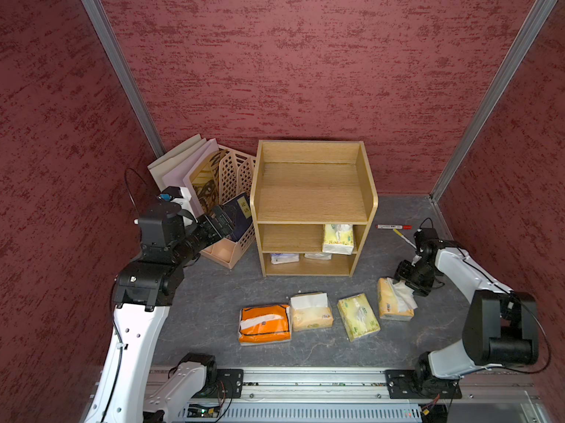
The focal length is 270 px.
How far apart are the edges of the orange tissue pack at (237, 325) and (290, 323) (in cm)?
15.6
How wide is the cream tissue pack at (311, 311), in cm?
12.8
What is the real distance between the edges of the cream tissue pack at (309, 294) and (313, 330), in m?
0.110
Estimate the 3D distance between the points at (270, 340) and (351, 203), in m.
0.467
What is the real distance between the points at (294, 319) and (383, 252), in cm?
44.8
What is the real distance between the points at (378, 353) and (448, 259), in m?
0.389
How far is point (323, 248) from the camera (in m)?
0.823
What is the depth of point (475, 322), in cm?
47.3
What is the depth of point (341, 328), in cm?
85.9
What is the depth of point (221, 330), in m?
0.853
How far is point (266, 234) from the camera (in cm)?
88.1
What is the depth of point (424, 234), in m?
0.754
